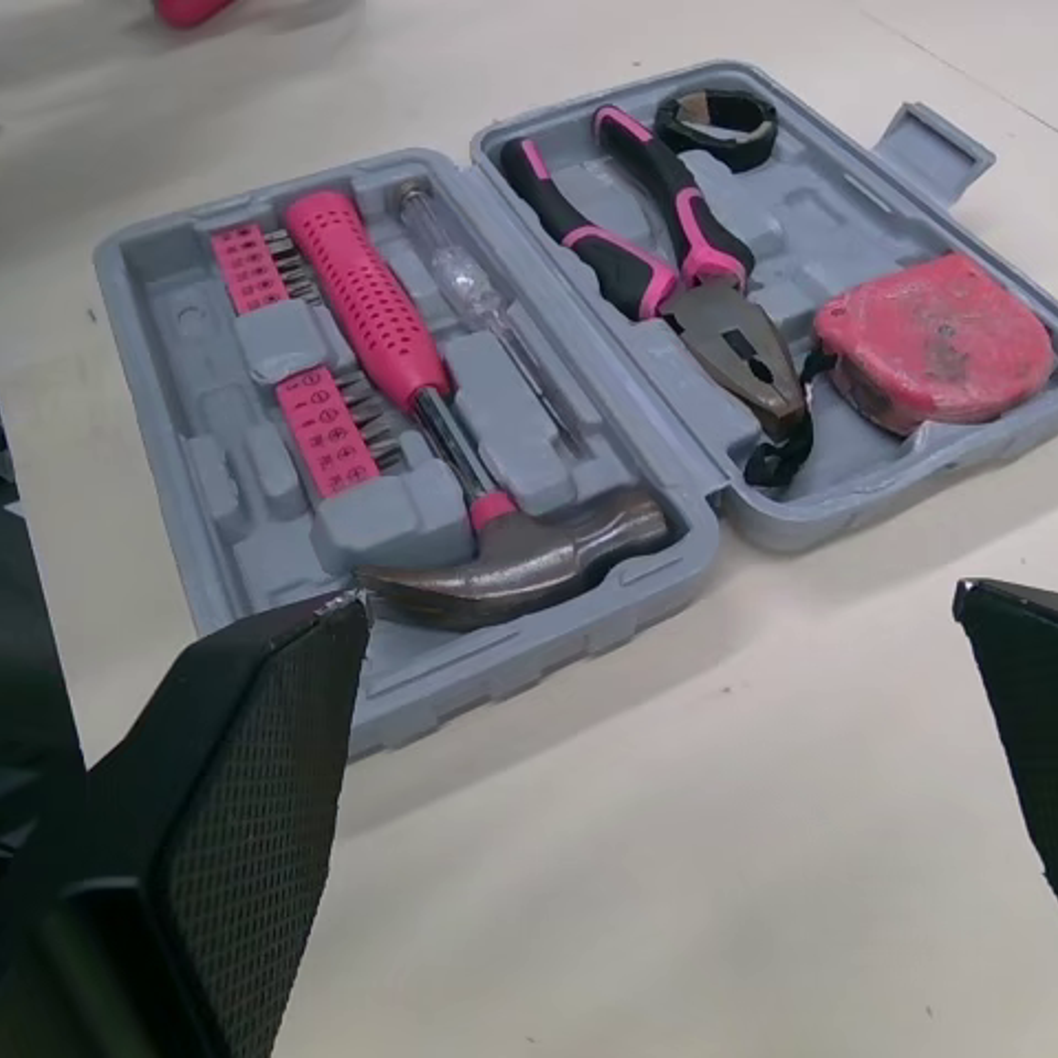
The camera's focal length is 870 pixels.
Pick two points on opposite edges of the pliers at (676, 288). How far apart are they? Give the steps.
True size ≈ 4.2 cm
Edge pixels: (636, 321), (737, 239)
Size in pixels = sqrt((737 - 636)^2 + (321 - 239)^2) = 130 px
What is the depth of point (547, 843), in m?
0.182
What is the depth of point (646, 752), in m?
0.194
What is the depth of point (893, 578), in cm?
22.0
